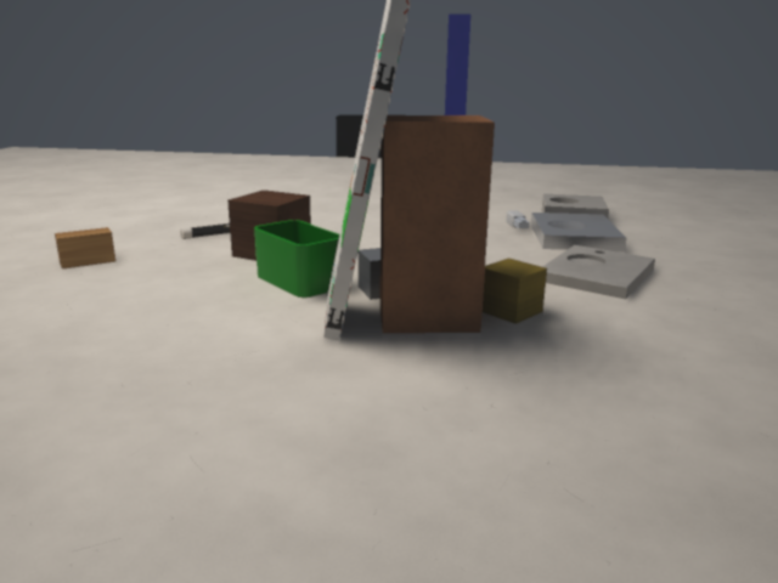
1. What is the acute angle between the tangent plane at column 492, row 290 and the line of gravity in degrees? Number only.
0
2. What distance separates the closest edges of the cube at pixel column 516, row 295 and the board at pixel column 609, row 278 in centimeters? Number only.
5.3
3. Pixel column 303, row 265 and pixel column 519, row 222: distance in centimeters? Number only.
27.9
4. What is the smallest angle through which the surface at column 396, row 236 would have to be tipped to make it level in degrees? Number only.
90
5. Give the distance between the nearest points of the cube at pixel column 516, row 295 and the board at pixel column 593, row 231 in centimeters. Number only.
14.7
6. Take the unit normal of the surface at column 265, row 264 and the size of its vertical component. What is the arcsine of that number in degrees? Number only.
0
